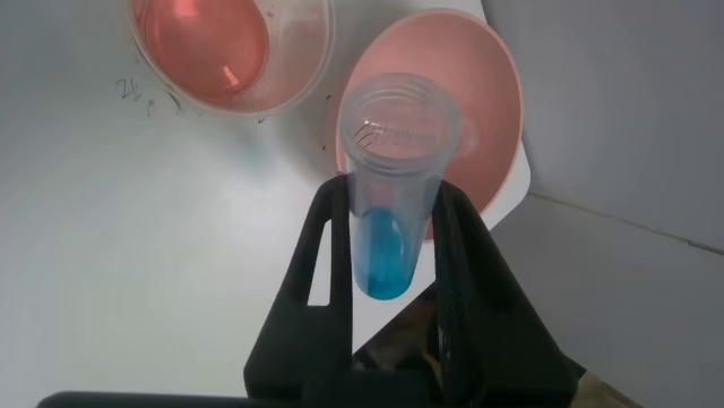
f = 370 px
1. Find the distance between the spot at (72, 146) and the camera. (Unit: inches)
8.3in.
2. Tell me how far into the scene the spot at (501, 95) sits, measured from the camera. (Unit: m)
0.270m.
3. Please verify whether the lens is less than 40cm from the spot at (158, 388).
Yes.
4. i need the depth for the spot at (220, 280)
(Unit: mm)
275mm.
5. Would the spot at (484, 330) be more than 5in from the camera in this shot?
No.
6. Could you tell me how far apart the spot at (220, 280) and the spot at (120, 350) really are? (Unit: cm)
8.1cm.
